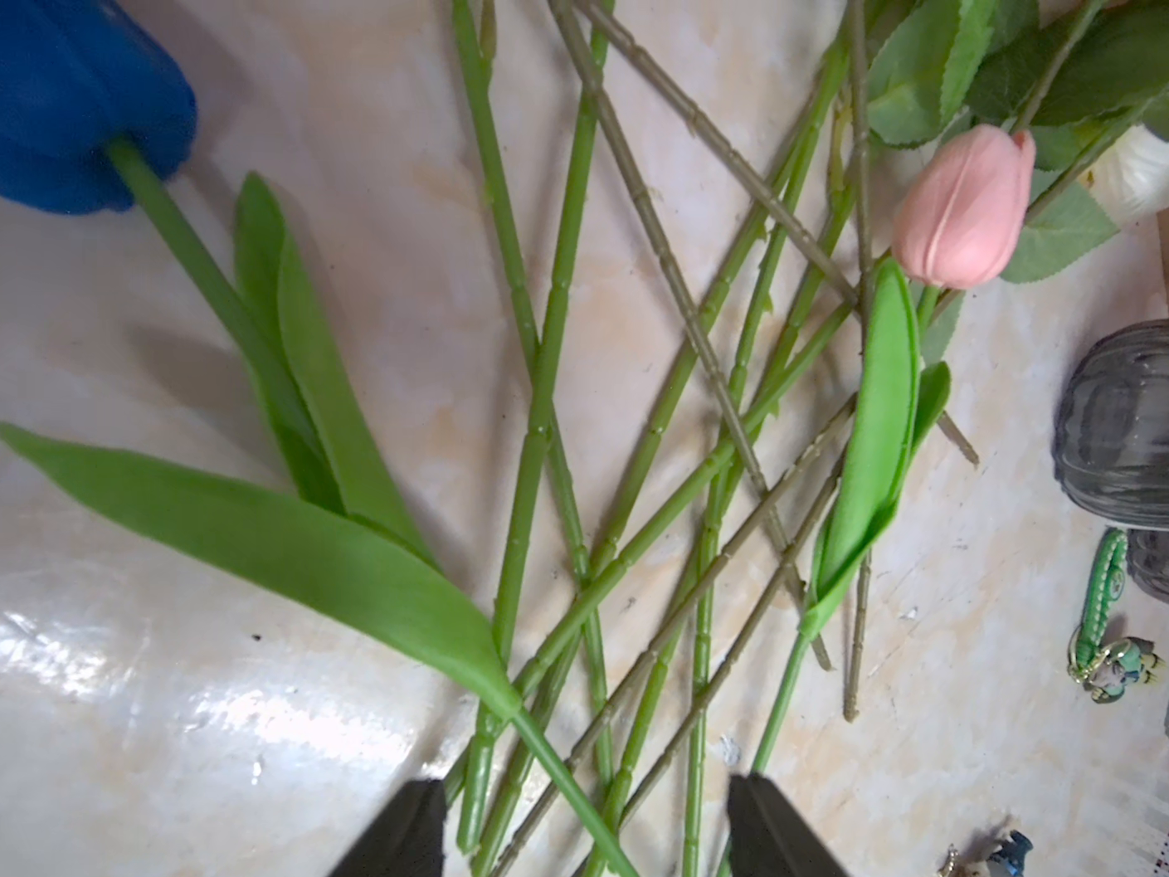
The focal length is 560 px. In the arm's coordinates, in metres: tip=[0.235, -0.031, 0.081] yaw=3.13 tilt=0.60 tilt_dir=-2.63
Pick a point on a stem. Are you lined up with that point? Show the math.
Stem: at (605, 841)
Going straight down, the gripper lands at: (494, 693)
Error right in the picture: about 0.035 m
Error up in the picture: about -0.058 m
Picture right, in the arm's axes = (cos(yaw), sin(yaw)) = (cos(3.13), sin(3.13)) = (-1.000, 0.012)
Picture up, in the arm's axes = (-sin(yaw), cos(yaw)) = (-0.012, -1.000)
Move = error right * picture right + error up * picture up = 0.035 * (-1.000, 0.012) + (-0.058) * (-0.012, -1.000) = (-0.034, 0.058) m
Goal = tip + move = (0.235, -0.031) + (-0.034, 0.058) = (0.201, 0.027) m
Length of the move = sqrt((-0.034)^2 + 0.058^2) = 0.067 m
Lined up (within 0.02 m)? 0.067 >= 0.02, so no
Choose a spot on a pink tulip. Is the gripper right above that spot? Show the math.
Pink tulip: at (959, 219)
Going straight down, the gripper lands at: (494, 693)
Error right in the picture: about 0.138 m
Error up in the picture: about 0.110 m
Picture right, in the arm's axes = (cos(yaw), sin(yaw)) = (cos(3.13), sin(3.13)) = (-1.000, 0.012)
Picture up, in the arm's axes = (-sin(yaw), cos(yaw)) = (-0.012, -1.000)
Move = error right * picture right + error up * picture up = 0.138 * (-1.000, 0.012) + 0.110 * (-0.012, -1.000) = (-0.139, -0.108) m
Goal = tip + move = (0.235, -0.031) + (-0.139, -0.108) = (0.096, -0.139) m
Length of the move = sqrt((-0.139)^2 + (-0.108)^2) = 0.176 m
Lined up (within 0.02 m)? 0.176 >= 0.02, so no
